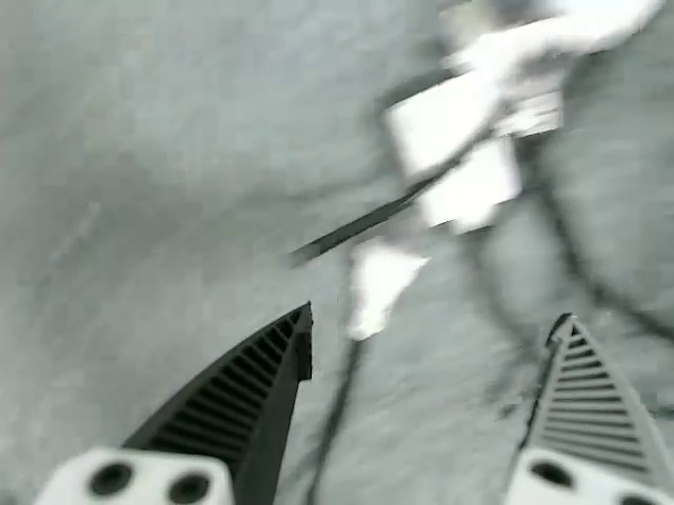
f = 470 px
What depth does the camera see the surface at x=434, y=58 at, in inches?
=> Approximately 7.5 in.
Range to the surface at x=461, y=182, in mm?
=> Approximately 195 mm.
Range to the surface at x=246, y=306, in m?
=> Approximately 0.220 m.
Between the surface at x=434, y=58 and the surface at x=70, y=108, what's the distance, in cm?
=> Approximately 16.7 cm.
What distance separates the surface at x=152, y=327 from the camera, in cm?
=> Approximately 23.1 cm.
